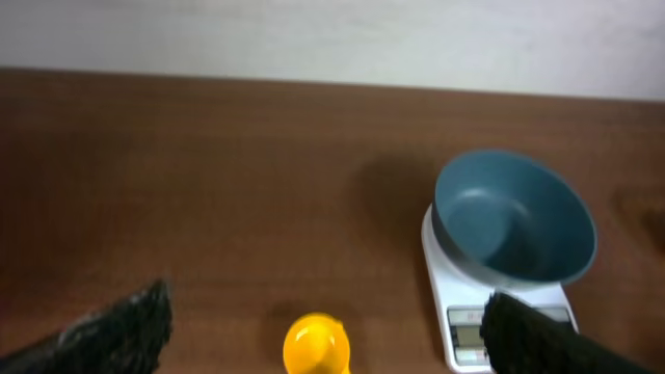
Along the direction of approach, how far does the white scale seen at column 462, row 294 lie ahead of the tips?
A) 40.2 cm B) 73.4 cm C) 22.0 cm
-> C
gripper has to go right for the white scale?
A) No B) Yes
-> B
Alignment to the yellow scoop, two components please: lateral and vertical.
A) left by 1.4 cm, up by 20.2 cm B) left by 1.4 cm, down by 20.2 cm
-> B
